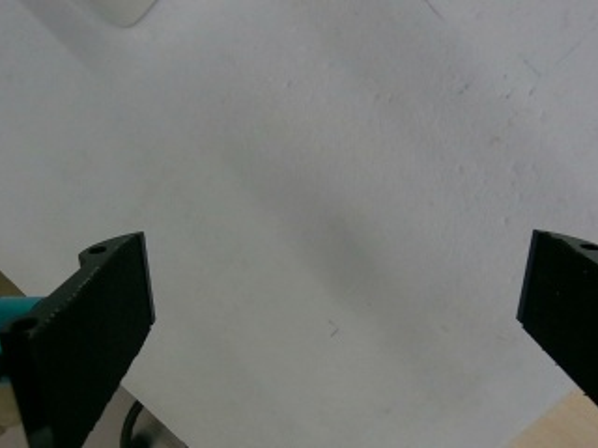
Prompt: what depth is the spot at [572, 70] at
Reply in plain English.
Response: About 185 mm.

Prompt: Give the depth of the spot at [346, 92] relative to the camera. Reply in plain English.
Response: Approximately 189 mm.

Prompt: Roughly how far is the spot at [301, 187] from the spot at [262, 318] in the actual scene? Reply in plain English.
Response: approx 68 mm

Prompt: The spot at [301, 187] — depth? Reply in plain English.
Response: Estimated at 195 mm.

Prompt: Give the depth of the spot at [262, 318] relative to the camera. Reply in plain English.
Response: Roughly 204 mm.

